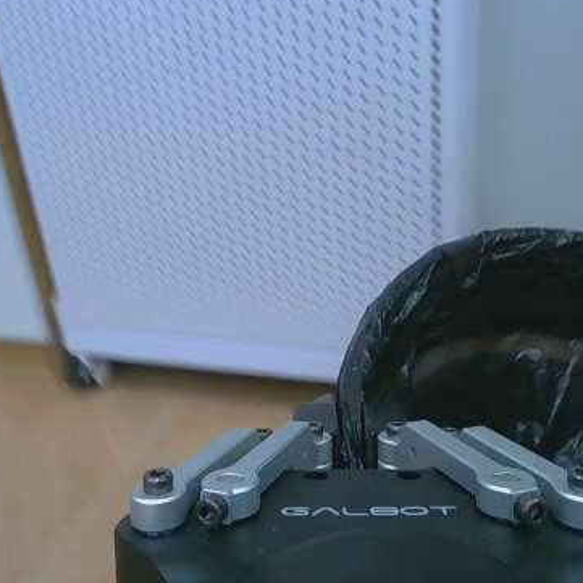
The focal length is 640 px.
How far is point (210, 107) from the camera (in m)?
0.702
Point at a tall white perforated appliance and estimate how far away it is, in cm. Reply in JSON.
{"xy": [236, 50], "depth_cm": 66.6}
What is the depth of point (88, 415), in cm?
86.2
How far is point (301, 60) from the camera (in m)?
0.650
